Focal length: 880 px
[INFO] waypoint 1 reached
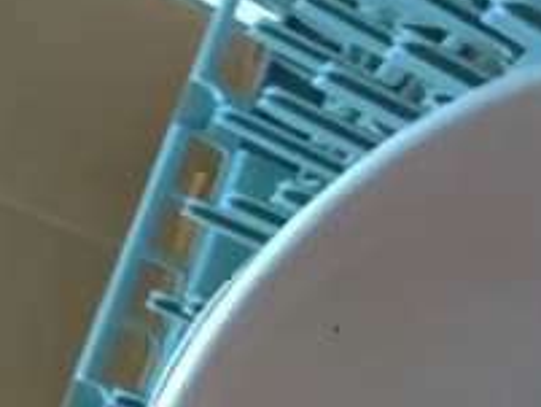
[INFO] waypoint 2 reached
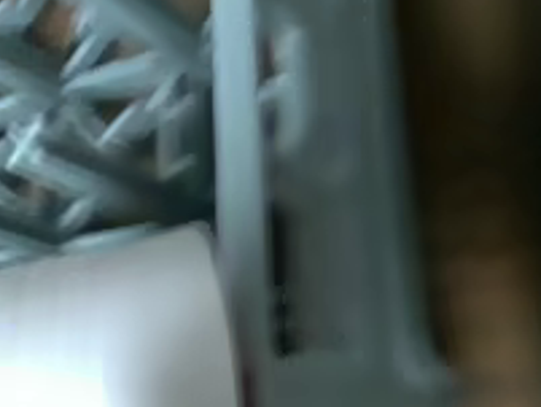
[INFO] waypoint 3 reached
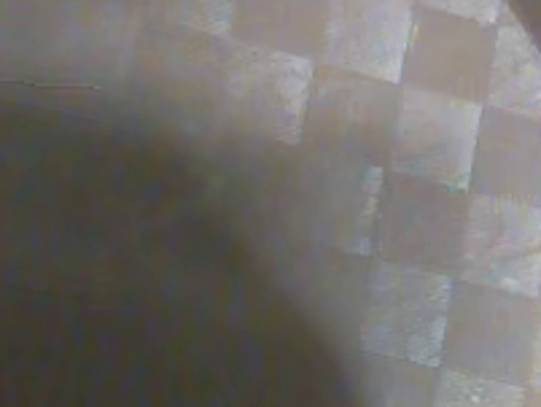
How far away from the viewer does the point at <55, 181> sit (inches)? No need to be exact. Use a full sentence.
The picture puts the point at <55, 181> at a depth of 4 in.

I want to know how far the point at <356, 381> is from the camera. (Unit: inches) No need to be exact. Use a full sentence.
From the viewpoint of this photo, the point at <356, 381> is 5 in away.

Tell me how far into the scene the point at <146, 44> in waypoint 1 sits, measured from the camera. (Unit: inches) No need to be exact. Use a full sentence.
The camera sees the point at <146, 44> in waypoint 1 at a depth of 28 in.

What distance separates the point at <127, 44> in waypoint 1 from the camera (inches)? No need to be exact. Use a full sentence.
Along the camera's viewing axis, the point at <127, 44> in waypoint 1 is 28 in out.

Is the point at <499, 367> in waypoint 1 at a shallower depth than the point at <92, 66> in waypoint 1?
Yes

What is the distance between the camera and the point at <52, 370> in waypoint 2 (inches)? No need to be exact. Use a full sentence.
The point at <52, 370> in waypoint 2 appears at a camera distance of 5 in.

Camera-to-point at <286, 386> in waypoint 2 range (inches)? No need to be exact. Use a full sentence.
The point at <286, 386> in waypoint 2 sits 6 in from the camera.

